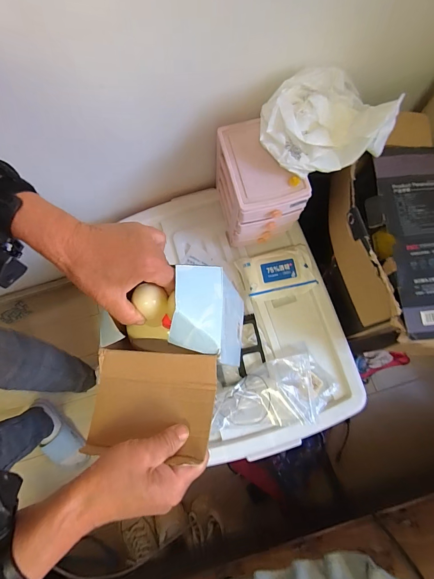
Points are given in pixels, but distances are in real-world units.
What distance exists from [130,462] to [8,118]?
573mm

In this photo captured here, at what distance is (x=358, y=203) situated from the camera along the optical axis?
588 millimetres

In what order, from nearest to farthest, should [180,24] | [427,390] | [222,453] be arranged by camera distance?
[180,24] < [222,453] < [427,390]

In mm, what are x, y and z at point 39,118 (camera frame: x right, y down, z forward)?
(-305, -294, 531)

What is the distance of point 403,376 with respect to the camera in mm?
1099

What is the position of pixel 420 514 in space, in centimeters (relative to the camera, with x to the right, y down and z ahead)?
(36.8, 40.7, 56.0)

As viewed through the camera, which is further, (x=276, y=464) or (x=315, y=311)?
(x=276, y=464)

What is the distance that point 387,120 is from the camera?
48.5cm

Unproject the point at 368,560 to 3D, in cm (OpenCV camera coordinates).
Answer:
(21.2, 37.9, 43.3)

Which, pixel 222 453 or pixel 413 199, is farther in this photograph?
pixel 222 453

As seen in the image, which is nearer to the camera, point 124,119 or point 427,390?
point 124,119

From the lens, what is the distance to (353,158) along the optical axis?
51.7cm

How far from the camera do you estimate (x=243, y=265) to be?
718mm

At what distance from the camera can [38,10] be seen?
38.7 cm

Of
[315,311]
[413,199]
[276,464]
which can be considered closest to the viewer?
[413,199]

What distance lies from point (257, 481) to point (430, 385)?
67.9cm

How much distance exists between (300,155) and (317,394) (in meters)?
0.468

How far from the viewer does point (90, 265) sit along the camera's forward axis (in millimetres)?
294

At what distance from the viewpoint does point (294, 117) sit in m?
0.510

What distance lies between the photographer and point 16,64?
0.449 metres

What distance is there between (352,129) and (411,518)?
0.692 meters

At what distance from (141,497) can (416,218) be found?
0.577m

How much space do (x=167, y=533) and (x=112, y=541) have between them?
10.83 inches
